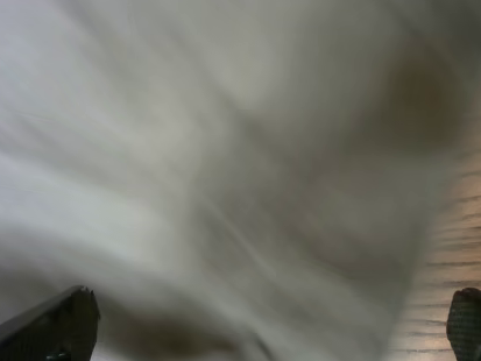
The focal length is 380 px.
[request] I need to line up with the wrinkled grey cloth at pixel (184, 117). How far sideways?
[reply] About 33 millimeters to the left, I think.
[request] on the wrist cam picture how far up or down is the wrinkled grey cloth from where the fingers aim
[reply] Should be 29 millimeters up.
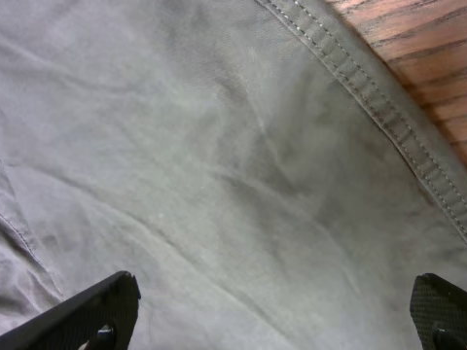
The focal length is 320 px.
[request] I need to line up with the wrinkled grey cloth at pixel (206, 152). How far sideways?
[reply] About 38 millimeters to the left, I think.
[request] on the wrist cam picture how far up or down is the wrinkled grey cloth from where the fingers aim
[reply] Should be 9 millimeters up.
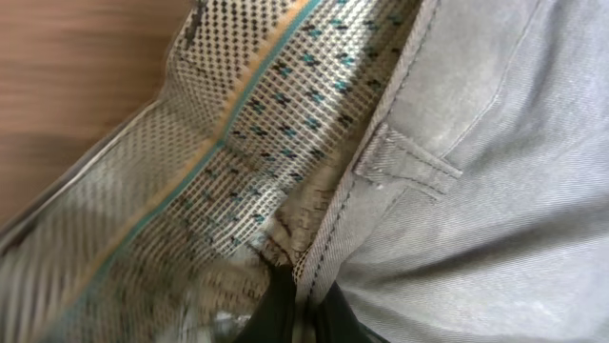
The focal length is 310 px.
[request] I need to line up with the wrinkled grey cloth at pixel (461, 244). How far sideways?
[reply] About 64 millimeters to the right, I think.
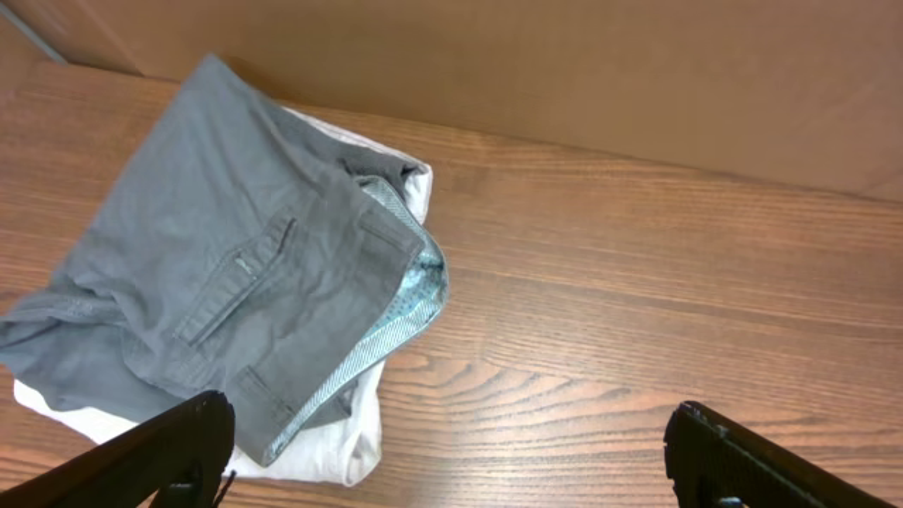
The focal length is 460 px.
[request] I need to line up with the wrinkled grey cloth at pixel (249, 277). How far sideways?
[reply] About 151 millimeters to the left, I think.
